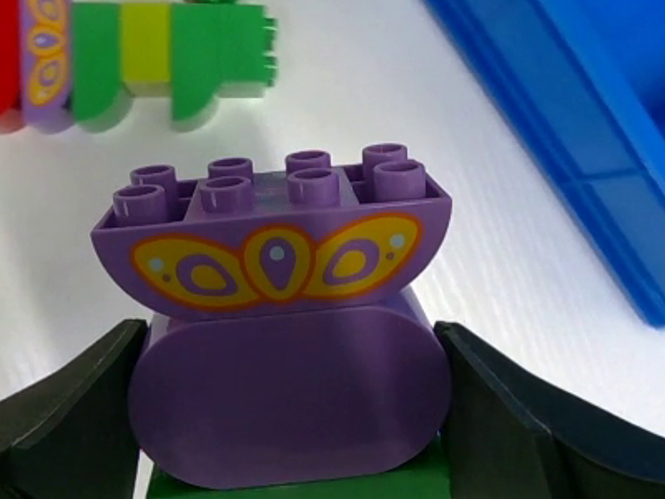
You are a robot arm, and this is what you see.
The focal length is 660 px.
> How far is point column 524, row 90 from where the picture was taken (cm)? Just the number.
28.6
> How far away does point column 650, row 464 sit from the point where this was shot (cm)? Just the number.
6.9
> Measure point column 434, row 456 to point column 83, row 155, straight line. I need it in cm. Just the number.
21.3
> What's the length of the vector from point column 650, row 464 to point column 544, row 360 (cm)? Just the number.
25.5
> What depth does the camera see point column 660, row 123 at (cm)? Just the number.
29.3
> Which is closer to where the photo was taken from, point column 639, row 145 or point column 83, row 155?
point column 639, row 145
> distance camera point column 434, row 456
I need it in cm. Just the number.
13.5
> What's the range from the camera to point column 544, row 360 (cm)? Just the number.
31.4
